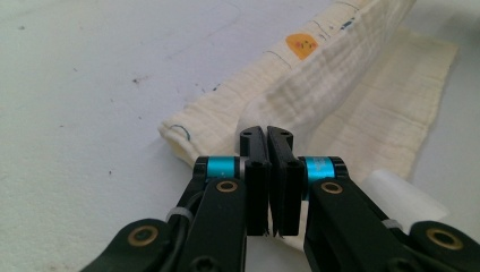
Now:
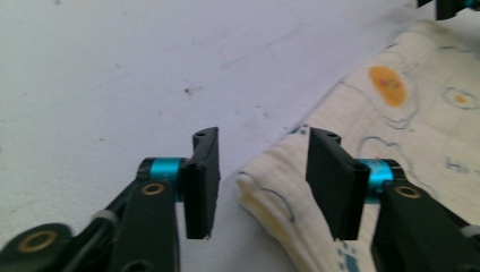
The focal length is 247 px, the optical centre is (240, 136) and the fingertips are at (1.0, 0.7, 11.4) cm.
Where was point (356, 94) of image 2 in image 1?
[272, 56]
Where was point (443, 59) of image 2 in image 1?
[358, 19]
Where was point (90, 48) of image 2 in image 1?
[50, 59]
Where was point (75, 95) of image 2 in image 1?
[38, 97]
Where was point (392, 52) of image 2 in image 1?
[310, 21]
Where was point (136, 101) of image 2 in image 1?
[91, 94]
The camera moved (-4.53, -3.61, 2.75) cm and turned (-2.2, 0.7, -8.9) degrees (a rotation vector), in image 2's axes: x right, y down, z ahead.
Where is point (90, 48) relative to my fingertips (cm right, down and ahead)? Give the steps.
Same point in image 1: (50, 59)
Lens distortion: small
Corrected for the turn = (50, 59) rotated by (2.2, -0.7, 8.9) degrees = (58, 18)
Shift in x = 58 - 90 = -32 px
Pixels from centre = 58 - 240 = -182 px
Depth = (focal length × move right - pixels from centre × move ahead) / shift = (247 × (-4.53) - (-182) × 2.75) / (-32) = (-1118.91 - (-500.5)) / (-32) = -618.41 / (-32) = 19.3 cm
Right of the camera ≈ -11.9 cm
Down from the camera ≈ -7.0 cm
Offset = (right, down, depth) - fingertips = (-11.9, -7.0, 19.3) - (1.0, 0.7, 11.4) = (-12.9, -7.7, 7.9) cm
Is that point where the fingertips would close? no
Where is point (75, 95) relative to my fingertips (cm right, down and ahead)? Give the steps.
Same point in image 1: (38, 97)
Lens distortion: small
Corrected for the turn = (38, 97) rotated by (2.2, -0.7, 8.9) degrees = (40, 55)
Shift in y = 55 - 95 = -40 px
Pixels from centre = 55 - 136 = -81 px
Depth = (focal length × move down - pixels from centre × move ahead) / shift = (247 × (-3.61) - (-81) × 2.75) / (-40) = (-891.67 - (-222.75)) / (-40) = -668.92 / (-40) = 16.7 cm
Right of the camera = (x - centre x) × depth / focal length = (75 - 240) × 16.7 / 247 = -11.2 cm
Down from the camera = (y - centre y) × depth / focal length = (95 - 136) × 16.7 / 247 = -2.8 cm
Offset = (right, down, depth) - fingertips = (-11.2, -2.8, 16.7) - (1.0, 0.7, 11.4) = (-12.2, -3.5, 5.3) cm
Is that point where the fingertips would close? no
